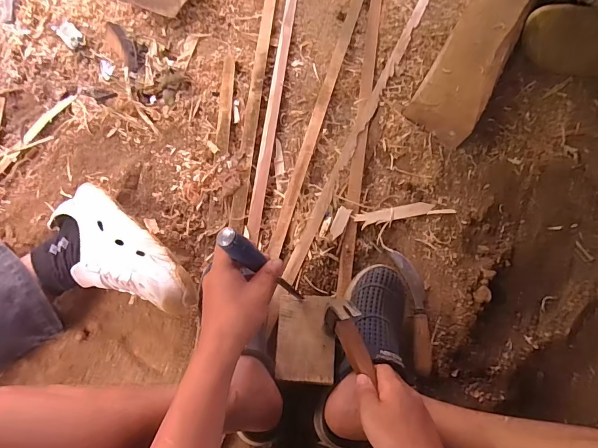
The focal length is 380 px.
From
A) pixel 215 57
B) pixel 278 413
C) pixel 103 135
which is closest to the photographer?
pixel 278 413

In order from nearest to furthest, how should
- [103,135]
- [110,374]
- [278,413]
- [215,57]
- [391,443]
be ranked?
1. [391,443]
2. [278,413]
3. [110,374]
4. [103,135]
5. [215,57]

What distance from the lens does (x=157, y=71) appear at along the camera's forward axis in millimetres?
750

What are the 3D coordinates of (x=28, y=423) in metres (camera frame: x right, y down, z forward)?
(-0.228, 0.168, 0.310)

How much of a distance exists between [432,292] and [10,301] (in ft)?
2.08

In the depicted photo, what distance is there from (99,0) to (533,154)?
943mm

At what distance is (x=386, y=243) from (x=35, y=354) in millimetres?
593

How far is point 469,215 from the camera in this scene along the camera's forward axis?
694 millimetres

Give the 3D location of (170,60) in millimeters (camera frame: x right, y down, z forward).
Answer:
(-258, -327, 765)

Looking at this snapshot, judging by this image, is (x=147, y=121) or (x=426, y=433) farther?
(x=147, y=121)

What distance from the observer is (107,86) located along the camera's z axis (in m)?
0.75

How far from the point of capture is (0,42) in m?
0.78

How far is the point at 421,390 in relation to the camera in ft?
1.93

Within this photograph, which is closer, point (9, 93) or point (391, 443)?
point (391, 443)

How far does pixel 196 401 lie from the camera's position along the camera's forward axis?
1.039ft

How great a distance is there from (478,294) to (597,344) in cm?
22.4

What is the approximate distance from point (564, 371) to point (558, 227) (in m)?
0.25

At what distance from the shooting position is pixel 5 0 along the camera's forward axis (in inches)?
31.96

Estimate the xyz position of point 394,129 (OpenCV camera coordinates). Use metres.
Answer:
(0.180, -0.180, 0.742)

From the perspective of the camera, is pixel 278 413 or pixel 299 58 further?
pixel 299 58

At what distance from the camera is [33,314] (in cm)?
52.4

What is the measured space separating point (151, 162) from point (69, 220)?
0.18m

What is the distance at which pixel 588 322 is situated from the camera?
657 millimetres
